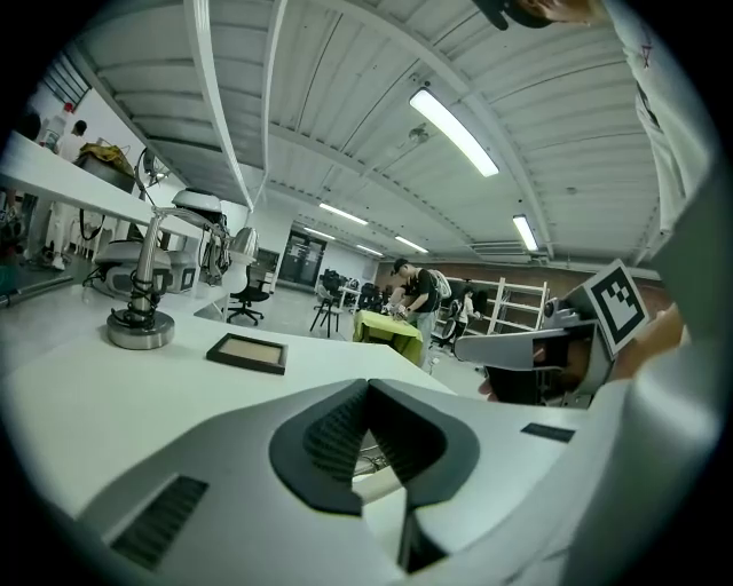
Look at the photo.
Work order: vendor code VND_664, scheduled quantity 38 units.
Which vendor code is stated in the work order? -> The vendor code stated is VND_664.
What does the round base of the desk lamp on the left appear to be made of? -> Shiny metal
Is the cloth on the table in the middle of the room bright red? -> No
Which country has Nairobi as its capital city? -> Kenya
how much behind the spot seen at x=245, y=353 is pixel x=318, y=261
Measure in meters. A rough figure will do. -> 4.4
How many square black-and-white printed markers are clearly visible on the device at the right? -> There is one such marker.
